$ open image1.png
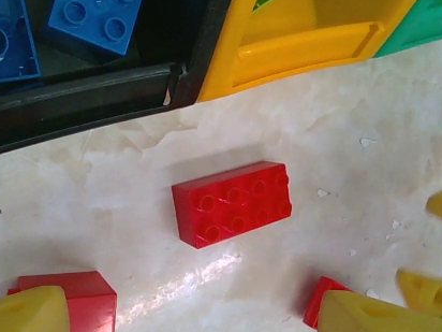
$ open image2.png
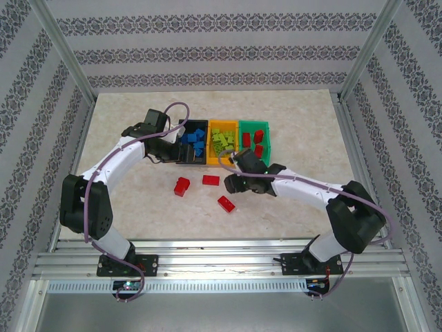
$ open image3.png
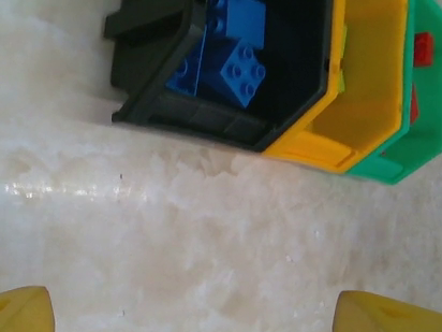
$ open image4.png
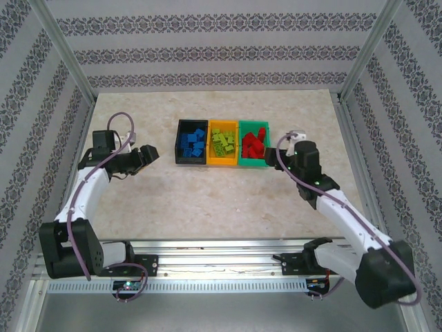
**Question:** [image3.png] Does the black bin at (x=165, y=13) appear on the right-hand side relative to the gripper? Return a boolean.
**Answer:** false

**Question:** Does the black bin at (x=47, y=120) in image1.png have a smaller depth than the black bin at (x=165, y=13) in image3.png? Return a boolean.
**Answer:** true

